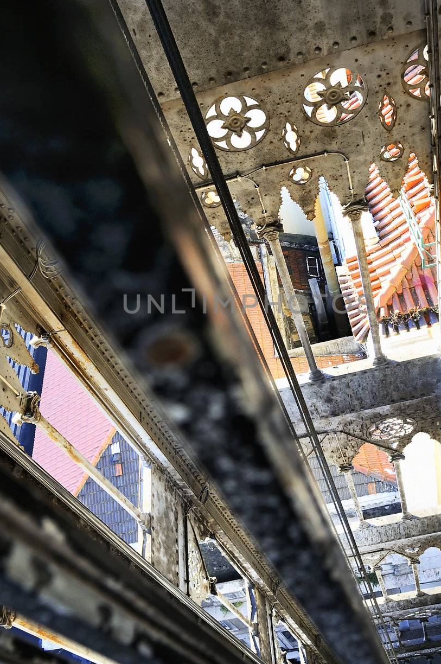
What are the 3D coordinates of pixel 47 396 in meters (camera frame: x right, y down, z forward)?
(-7.37, 2.75, 26.98)

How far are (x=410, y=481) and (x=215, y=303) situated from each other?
524 inches

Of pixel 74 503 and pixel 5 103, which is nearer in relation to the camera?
pixel 5 103

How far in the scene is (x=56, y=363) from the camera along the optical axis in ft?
87.7

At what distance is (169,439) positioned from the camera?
7226 millimetres

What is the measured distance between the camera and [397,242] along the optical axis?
13808 mm

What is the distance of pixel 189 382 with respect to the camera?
2.33 ft

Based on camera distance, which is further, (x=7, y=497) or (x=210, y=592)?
(x=210, y=592)

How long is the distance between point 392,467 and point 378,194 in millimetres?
7668

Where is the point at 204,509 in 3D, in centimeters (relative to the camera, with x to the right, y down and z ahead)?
(-20, 229, 818)

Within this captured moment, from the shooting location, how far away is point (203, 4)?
4.68m

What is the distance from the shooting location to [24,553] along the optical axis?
0.69 metres

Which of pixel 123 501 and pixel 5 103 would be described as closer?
pixel 5 103

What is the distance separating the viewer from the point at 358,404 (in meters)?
7.40

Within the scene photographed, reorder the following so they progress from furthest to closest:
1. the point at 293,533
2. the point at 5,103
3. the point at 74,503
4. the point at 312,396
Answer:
the point at 312,396, the point at 74,503, the point at 293,533, the point at 5,103

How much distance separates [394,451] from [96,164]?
8155mm

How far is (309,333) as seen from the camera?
15.5m

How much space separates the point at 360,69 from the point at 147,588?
16.4 feet

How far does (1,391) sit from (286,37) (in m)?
3.51

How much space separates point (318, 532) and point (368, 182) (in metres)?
5.11

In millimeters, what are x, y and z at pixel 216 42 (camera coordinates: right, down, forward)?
(-35, -2308, 4837)

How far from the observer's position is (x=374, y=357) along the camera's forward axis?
728 cm

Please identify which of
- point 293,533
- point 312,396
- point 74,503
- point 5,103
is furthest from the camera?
point 312,396
